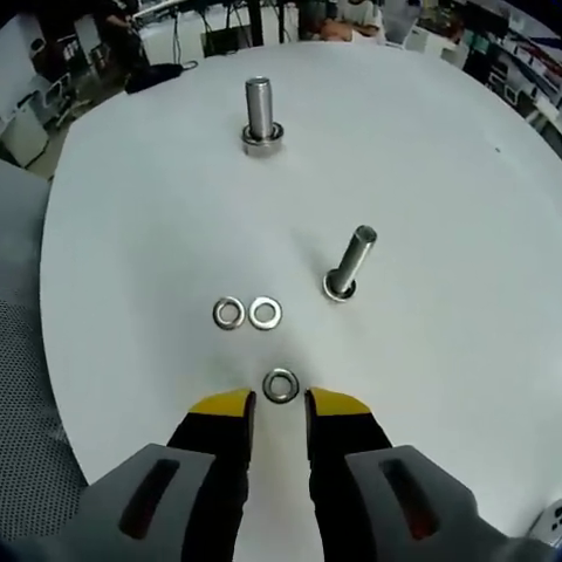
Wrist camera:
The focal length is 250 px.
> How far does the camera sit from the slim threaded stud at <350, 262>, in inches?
approximately 4.1 in
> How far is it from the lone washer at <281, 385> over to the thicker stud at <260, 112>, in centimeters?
approximately 18.4 cm
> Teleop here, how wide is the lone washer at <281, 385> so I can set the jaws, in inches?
approximately 0.8 in
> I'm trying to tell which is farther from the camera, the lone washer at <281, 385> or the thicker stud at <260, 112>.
the thicker stud
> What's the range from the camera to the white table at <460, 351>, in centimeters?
approximately 12.1 cm
